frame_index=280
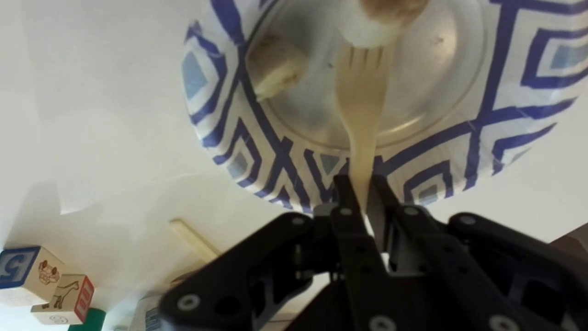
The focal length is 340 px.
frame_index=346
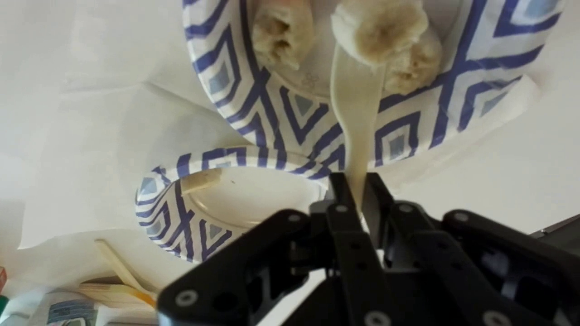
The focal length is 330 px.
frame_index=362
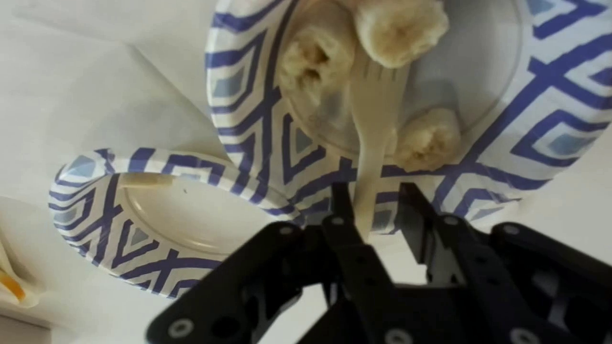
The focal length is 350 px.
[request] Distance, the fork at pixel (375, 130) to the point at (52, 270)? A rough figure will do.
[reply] 310 millimeters
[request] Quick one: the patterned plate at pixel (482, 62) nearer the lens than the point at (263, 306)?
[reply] no
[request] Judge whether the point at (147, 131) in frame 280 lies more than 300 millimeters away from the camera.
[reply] no
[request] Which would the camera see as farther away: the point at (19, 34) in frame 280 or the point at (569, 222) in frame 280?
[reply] the point at (569, 222) in frame 280
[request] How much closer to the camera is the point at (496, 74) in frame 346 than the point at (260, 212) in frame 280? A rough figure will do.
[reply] 81 millimeters
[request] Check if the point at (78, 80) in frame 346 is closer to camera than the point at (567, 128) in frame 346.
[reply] yes
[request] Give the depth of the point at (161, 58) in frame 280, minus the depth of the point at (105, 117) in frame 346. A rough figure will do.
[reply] -53 millimeters
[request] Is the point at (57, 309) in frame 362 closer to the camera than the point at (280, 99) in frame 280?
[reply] no
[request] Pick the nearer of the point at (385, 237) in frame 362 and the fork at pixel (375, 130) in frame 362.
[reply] the fork at pixel (375, 130) in frame 362
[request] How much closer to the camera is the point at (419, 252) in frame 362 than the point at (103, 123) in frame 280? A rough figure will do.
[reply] 28 millimeters
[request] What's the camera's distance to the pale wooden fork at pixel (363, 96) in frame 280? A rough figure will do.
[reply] 163 millimeters
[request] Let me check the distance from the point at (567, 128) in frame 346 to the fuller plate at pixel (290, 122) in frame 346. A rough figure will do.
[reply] 194 millimeters
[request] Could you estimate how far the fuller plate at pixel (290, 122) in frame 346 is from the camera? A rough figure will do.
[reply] 181 millimeters
